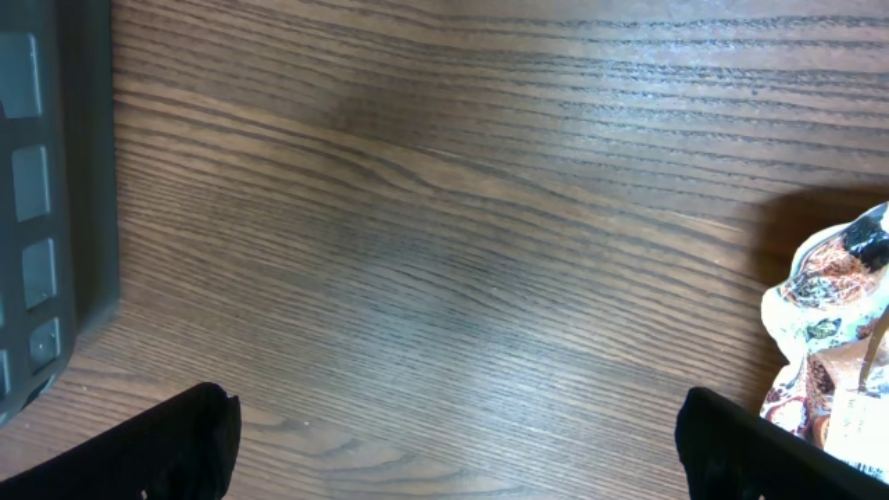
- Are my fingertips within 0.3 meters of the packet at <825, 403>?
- yep
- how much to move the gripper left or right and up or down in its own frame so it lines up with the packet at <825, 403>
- 0.150 meters right, then 0.059 meters down
